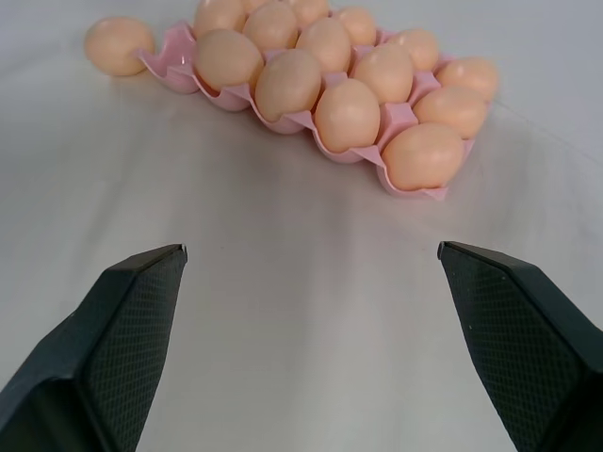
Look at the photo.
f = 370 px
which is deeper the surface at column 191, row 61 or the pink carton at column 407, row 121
the surface at column 191, row 61

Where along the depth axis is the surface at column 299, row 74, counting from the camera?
23 cm

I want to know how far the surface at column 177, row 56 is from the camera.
27 cm

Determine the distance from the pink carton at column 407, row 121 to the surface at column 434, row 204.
6 cm

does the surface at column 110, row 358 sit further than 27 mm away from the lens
yes

